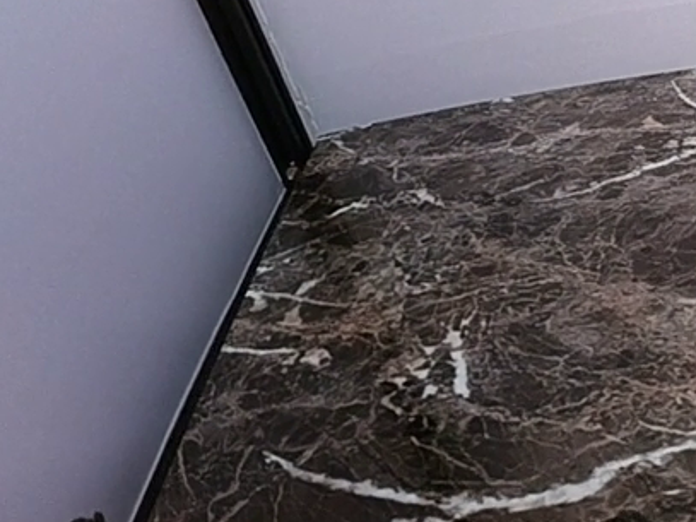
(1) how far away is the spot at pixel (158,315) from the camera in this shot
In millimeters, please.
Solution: 338 millimeters
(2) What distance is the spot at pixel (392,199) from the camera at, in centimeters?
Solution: 37.0 centimeters
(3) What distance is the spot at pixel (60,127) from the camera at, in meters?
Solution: 0.281 meters
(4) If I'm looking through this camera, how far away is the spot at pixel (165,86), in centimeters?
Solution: 37.3 centimeters
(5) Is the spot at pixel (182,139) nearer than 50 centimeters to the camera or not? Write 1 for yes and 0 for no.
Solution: 1
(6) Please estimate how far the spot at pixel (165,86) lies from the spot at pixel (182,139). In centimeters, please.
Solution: 3.9 centimeters
